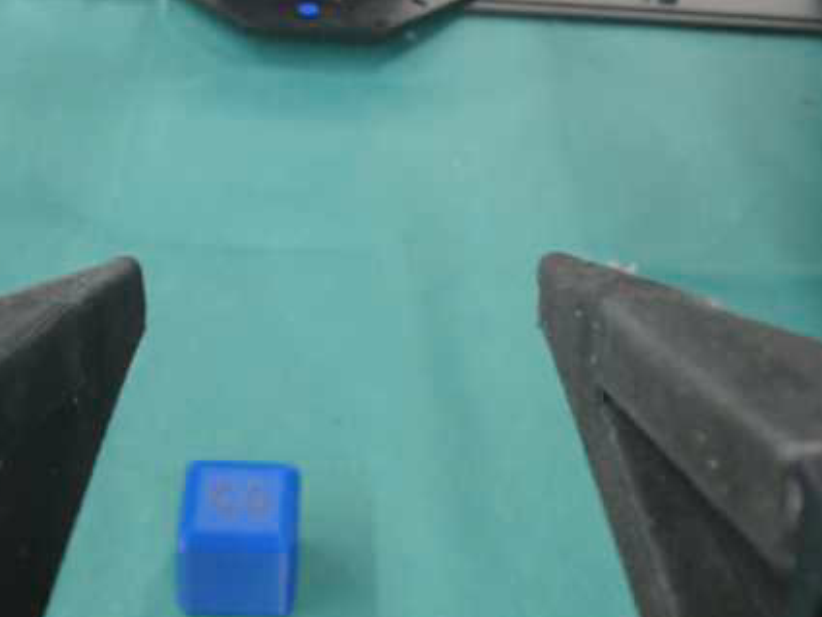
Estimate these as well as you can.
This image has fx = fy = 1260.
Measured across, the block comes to 4 centimetres.
